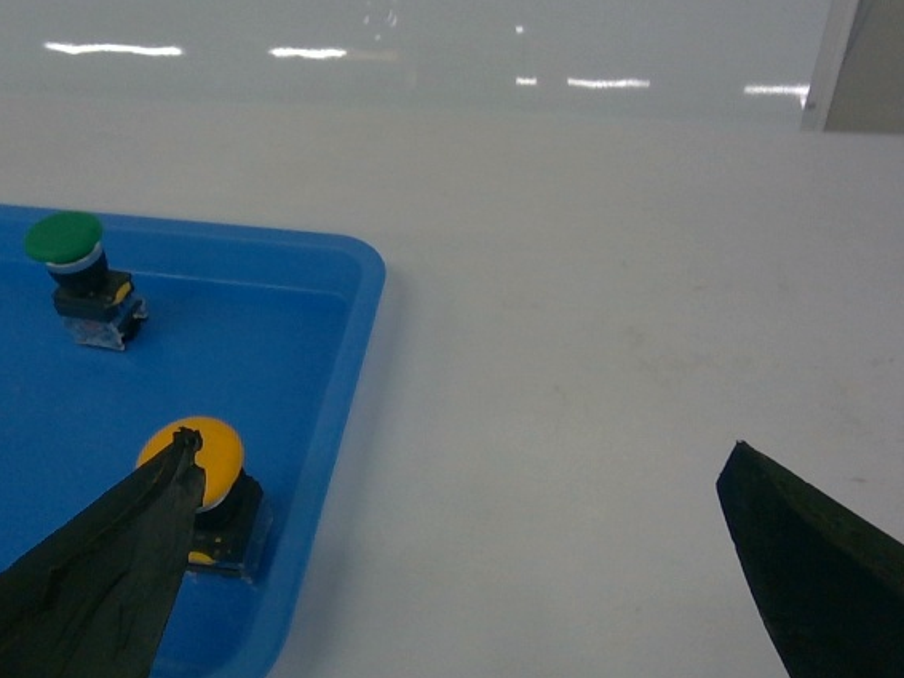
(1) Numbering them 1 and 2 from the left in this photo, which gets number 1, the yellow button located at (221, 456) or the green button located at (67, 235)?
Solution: The green button.
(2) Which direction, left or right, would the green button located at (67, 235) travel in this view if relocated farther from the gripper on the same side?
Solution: Left.
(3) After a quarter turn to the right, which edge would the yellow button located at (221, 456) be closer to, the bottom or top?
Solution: Top.
